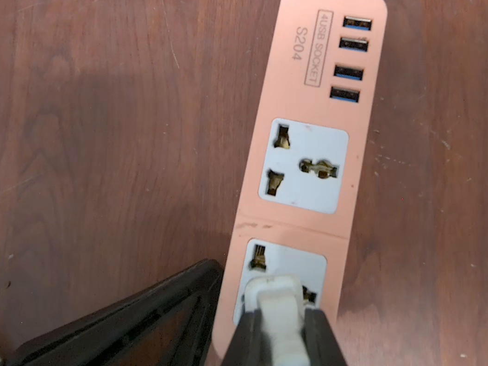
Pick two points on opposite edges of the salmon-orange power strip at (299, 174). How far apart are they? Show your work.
Physical size ~ 4.5 cm
Endpoints: (246, 165), (358, 185)
Size in pixels = sqrt((358 - 246)**2 + (185 - 165)**2) = 114 px
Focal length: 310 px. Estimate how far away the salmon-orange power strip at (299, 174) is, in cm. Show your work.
Distance = focal length * physical size / size in pixels = 310 * 4.5 / 114 = 12.2 cm
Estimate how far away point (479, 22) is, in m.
0.170
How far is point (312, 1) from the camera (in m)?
0.129
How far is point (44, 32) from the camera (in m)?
0.199
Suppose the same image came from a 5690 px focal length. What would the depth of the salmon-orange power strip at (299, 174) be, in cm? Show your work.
Distance = focal length * physical size / size in pixels = 5690 * 4.5 / 114 = 224.6 cm
